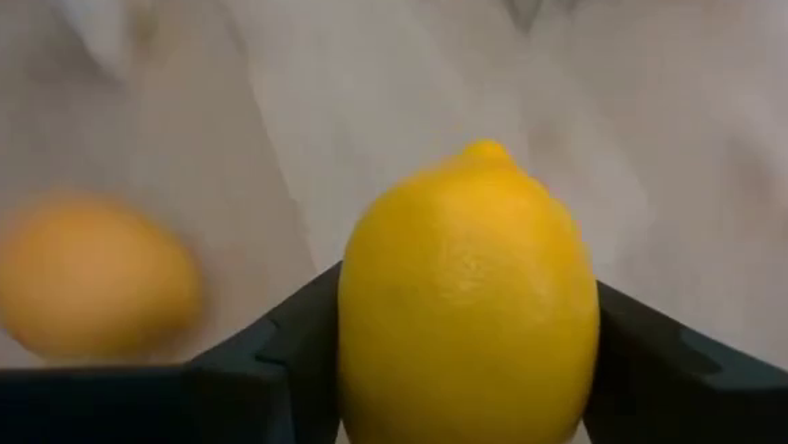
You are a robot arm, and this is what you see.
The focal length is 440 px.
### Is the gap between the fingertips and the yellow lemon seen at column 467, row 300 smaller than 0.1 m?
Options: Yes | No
Yes

